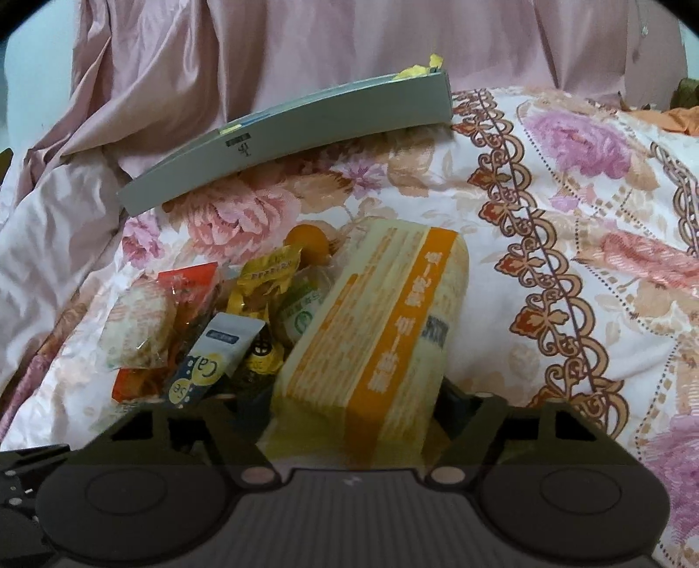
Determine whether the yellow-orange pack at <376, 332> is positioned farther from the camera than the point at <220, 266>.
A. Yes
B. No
B.
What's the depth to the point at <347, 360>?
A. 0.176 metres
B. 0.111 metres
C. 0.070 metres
B.
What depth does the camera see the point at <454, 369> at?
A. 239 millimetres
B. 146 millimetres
B.
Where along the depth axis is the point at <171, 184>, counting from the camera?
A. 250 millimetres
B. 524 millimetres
A.
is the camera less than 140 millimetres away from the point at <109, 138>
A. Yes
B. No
B.
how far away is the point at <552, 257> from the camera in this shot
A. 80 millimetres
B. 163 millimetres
B.
